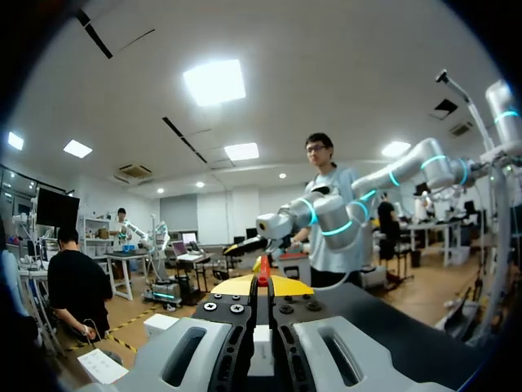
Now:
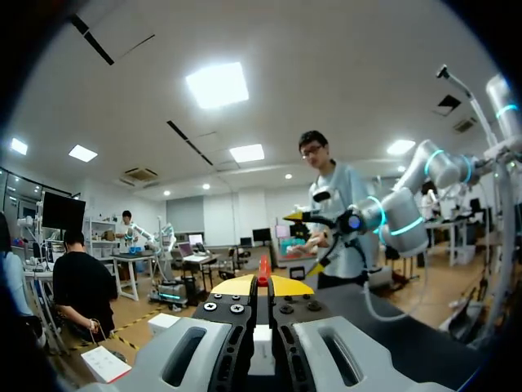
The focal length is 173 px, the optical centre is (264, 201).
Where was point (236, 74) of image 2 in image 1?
[234, 72]
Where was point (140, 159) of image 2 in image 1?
[135, 156]
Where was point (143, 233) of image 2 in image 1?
[137, 231]
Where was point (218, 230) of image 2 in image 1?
[211, 229]
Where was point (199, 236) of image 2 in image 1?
[192, 234]
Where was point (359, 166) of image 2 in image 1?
[356, 166]
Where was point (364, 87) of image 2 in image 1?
[361, 88]
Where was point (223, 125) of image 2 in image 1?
[219, 123]
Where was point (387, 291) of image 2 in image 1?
[382, 290]
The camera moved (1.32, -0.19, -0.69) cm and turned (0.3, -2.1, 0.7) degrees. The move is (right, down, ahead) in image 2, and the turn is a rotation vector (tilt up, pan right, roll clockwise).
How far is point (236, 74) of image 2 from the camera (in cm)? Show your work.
In image 1: (234, 72)
Lens distortion: too large to triangulate
Depth by eye: about 134.4 cm
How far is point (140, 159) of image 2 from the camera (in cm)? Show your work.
In image 1: (135, 156)
Lens distortion: too large to triangulate
Depth by eye: about 271.3 cm
